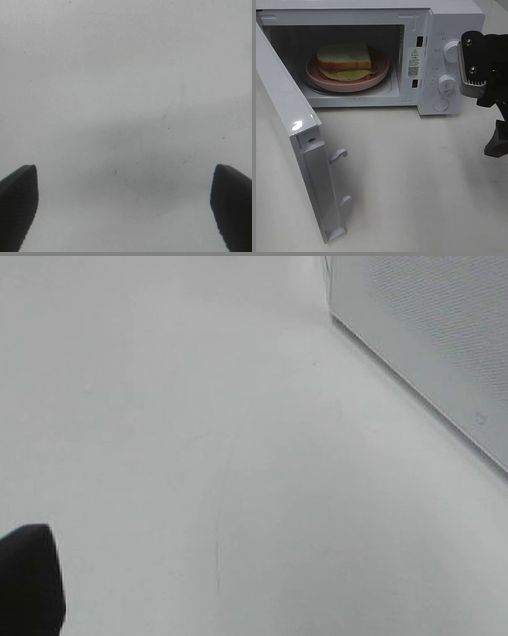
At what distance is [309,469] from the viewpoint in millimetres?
440

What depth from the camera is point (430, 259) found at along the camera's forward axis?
38.4 centimetres

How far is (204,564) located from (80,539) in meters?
0.085

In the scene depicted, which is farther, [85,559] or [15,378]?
[15,378]

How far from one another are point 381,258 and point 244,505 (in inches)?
7.91

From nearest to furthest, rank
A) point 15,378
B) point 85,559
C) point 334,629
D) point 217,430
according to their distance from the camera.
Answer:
point 334,629, point 85,559, point 217,430, point 15,378

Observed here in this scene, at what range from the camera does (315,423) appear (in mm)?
464

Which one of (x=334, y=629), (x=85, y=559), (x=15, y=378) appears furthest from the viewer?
(x=15, y=378)

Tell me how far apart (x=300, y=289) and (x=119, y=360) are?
0.177m

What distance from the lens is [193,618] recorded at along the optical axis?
1.254 feet

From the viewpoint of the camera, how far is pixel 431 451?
0.441 metres

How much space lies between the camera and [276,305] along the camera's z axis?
0.552 meters

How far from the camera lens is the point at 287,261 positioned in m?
0.589

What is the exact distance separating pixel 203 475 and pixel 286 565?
0.301ft

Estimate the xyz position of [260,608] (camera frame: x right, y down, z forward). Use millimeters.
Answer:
(5, 97, 381)

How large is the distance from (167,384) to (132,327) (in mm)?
81

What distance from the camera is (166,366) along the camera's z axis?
0.513m

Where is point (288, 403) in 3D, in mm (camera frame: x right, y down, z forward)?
(27, -34, 479)

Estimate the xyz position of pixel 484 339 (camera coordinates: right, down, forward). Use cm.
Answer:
(14.6, -6.7, 37.6)

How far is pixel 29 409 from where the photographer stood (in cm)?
49.5

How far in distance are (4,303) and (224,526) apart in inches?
12.66

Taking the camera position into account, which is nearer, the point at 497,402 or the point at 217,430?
the point at 497,402

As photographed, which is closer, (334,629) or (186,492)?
(334,629)
